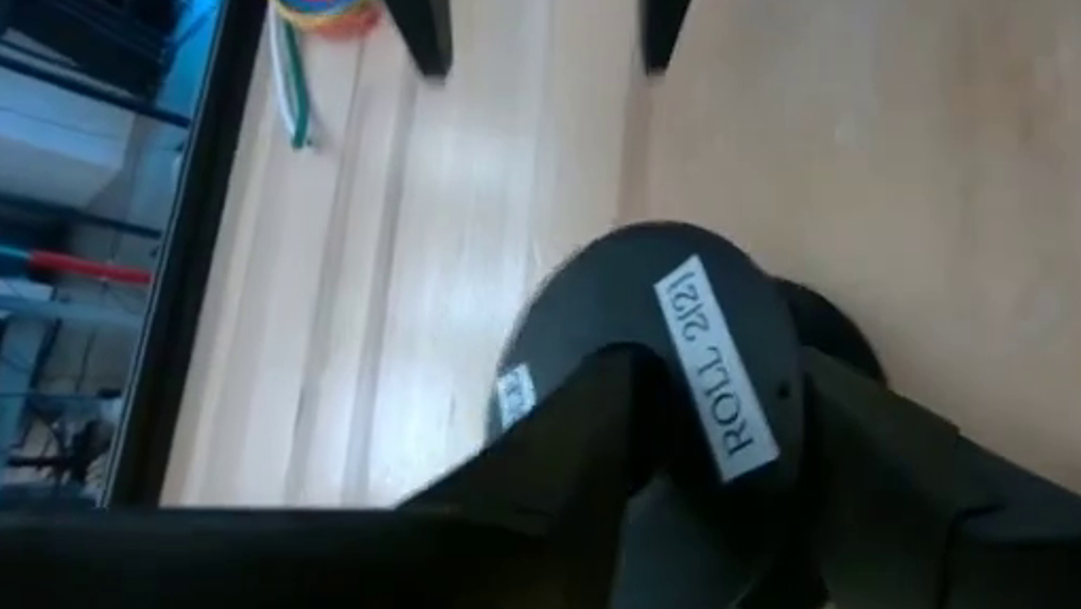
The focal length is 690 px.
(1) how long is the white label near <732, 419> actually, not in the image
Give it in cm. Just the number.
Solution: 3.3
